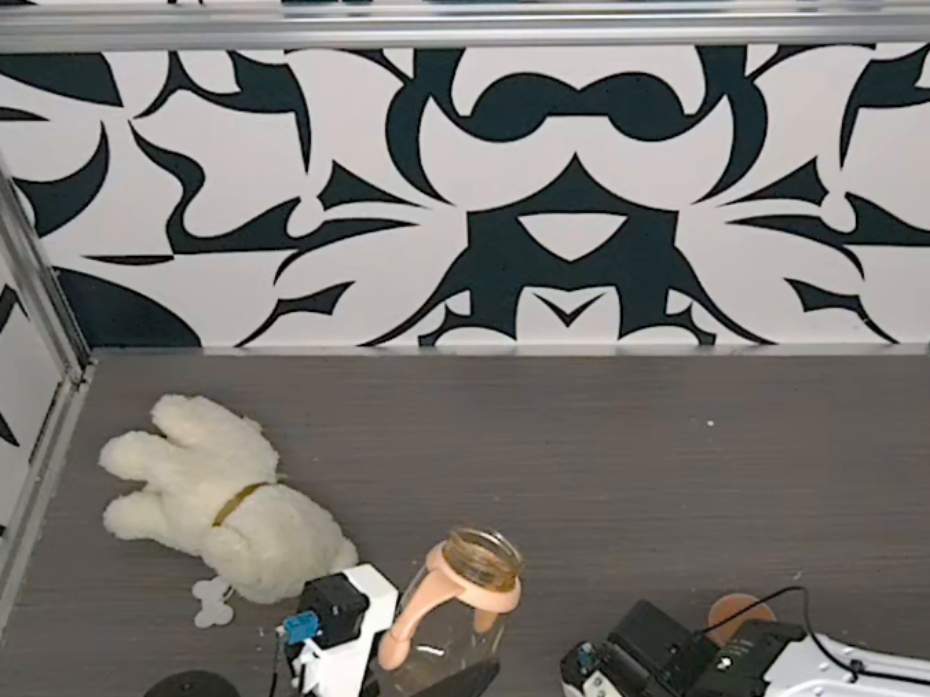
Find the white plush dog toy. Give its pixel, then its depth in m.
(212, 490), 0.980 m
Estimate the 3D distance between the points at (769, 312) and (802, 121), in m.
0.25
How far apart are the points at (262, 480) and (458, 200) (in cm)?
36.4
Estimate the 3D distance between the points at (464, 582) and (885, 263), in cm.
76.7
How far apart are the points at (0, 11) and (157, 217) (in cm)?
24.1
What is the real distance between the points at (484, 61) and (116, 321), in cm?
55.3
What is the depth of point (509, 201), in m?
1.11
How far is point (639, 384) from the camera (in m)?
1.26
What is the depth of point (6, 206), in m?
1.08
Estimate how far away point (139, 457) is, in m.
0.99
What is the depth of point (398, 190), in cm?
110.9
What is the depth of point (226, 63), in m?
0.99
